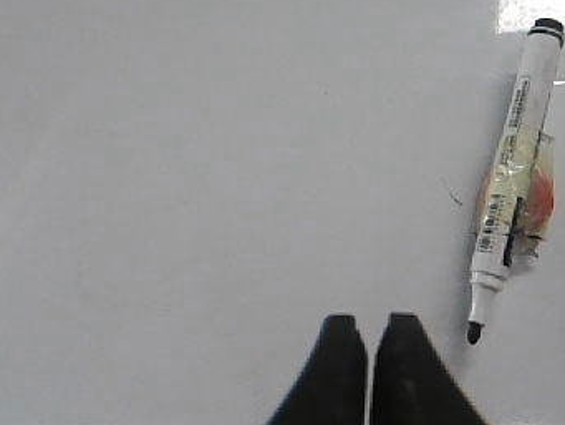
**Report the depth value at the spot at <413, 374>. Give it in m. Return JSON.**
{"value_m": 0.095}

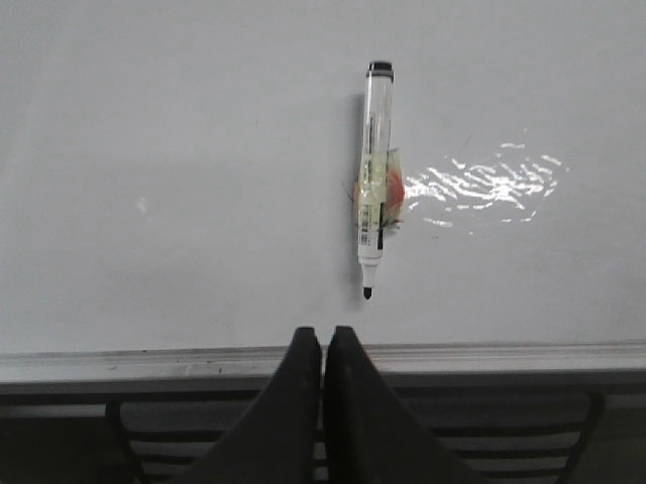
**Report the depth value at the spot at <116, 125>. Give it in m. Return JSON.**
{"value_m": 0.306}

